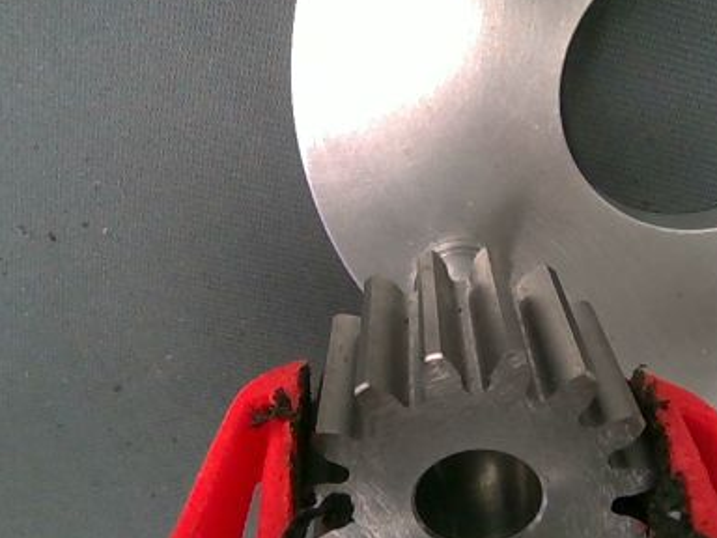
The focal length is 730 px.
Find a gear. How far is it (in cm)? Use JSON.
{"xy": [478, 482], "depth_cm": 8.8}
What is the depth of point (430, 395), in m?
0.078
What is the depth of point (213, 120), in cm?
12.8
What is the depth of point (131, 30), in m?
0.123
